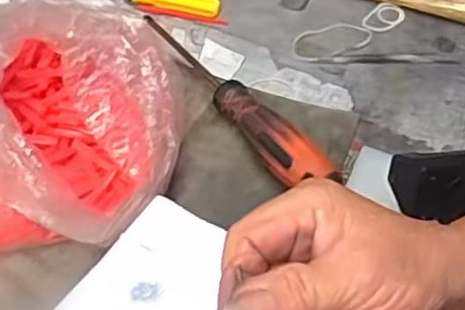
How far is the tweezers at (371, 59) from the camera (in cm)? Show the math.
Opposite edges: (302, 59), (454, 59)
Actual size across the line of sight: about 11.0 cm
Apparent size = 454 - 302 = 152 px
Focal length: about 680 px
Depth = focal length * actual size / apparent size = 680 * 11.0 / 152 = 49.2 cm
